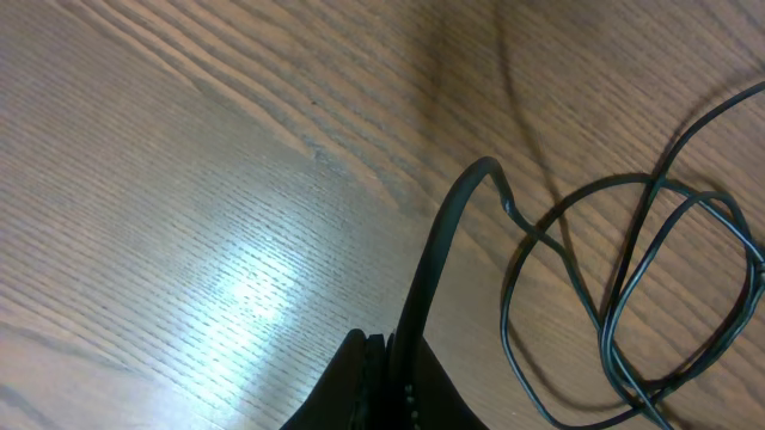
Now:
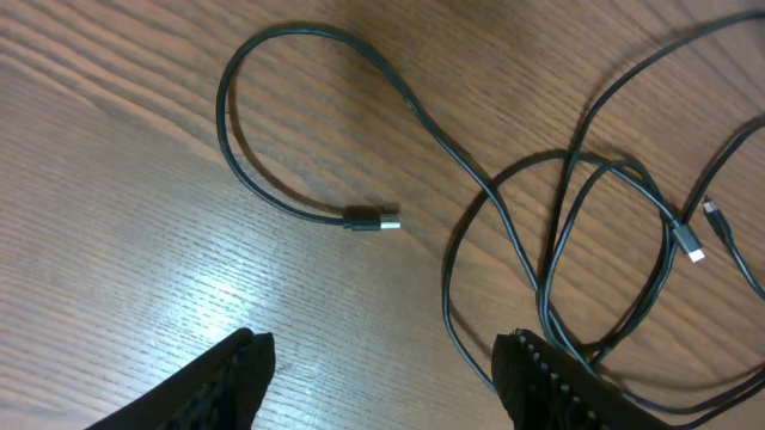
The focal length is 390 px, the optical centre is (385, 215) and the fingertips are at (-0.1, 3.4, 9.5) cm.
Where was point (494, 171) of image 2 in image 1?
[570, 188]
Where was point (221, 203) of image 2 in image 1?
[296, 191]
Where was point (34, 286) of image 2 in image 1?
[119, 247]
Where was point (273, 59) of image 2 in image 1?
[364, 55]
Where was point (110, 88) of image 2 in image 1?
[210, 71]
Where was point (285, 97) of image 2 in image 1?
[371, 93]
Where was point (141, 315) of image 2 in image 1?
[208, 289]
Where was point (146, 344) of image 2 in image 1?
[209, 317]
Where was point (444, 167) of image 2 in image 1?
[518, 179]
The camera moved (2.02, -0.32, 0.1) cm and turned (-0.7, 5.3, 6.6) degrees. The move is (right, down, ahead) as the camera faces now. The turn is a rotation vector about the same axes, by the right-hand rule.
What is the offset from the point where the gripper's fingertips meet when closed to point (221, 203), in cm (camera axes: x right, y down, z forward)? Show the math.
Match in image 1: (296, 191)
Lens distortion: small
With the camera's turn undone = (296, 191) rotated by (0.7, -5.3, -6.6) degrees = (255, 198)
Parallax in x = 255 - 221 = 34 px
Pixels from centre = 255 - 385 = -130 px
Depth = (focal length · move right - pixels from centre · move ahead) / parallax = (390 · 2.02 - (-130) · 0.1) / 34 = (787.8 - (-13)) / 34 = 800.8 / 34 = 23.6 cm
Right of the camera = (x - centre x) · depth / focal length = (221 - 385) · 23.6 / 390 = -9.9 cm
Down from the camera = (y - centre y) · depth / focal length = (203 - 215) · 23.6 / 390 = -0.7 cm
From the fingertips = (right, down, depth) - fingertips = (-9.9, -0.7, 23.6) - (-0.1, 3.4, 9.5) = (-9.8, -4.1, 14.1) cm
Between the fingers? no
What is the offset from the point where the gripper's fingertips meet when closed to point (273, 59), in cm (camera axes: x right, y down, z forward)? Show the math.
Match in image 1: (364, 55)
Lens distortion: small
With the camera's turn undone = (364, 55) rotated by (0.7, -5.3, -6.6) degrees = (308, 53)
Parallax in x = 308 - 273 = 35 px
Pixels from centre = 308 - 385 = -77 px
Depth = (focal length · move right - pixels from centre · move ahead) / parallax = (390 · 2.02 - (-77) · 0.1) / 35 = (787.8 - (-7.7)) / 35 = 795.5 / 35 = 22.7 cm
Right of the camera = (x - centre x) · depth / focal length = (273 - 385) · 22.7 / 390 = -6.5 cm
Down from the camera = (y - centre y) · depth / focal length = (59 - 215) · 22.7 / 390 = -9.1 cm
From the fingertips = (right, down, depth) - fingertips = (-6.5, -9.1, 22.7) - (-0.1, 3.4, 9.5) = (-6.4, -12.5, 13.2) cm
Between the fingers? no
